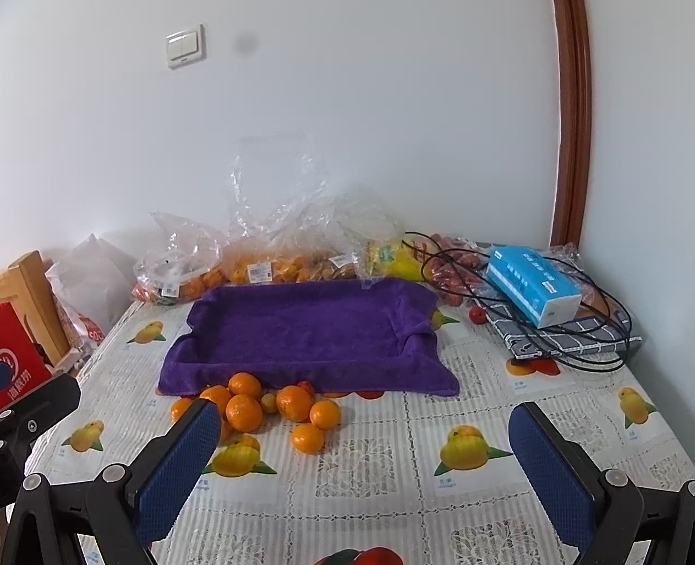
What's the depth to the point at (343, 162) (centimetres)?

In this image, the depth of the point at (343, 162) is roughly 65.2 centimetres.

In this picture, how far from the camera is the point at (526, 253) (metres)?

The point at (526, 253) lies at roughly 0.511 metres from the camera.

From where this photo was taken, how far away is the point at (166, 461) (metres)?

From where the picture was taken, the point at (166, 461) is about 0.072 metres away.

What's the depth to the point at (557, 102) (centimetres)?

The point at (557, 102) lies at roughly 55.1 centimetres from the camera.

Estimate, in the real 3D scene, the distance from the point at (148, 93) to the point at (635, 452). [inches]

The distance from the point at (148, 93) to the point at (635, 452) is 40.5 inches.

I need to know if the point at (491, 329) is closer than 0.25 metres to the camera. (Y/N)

N

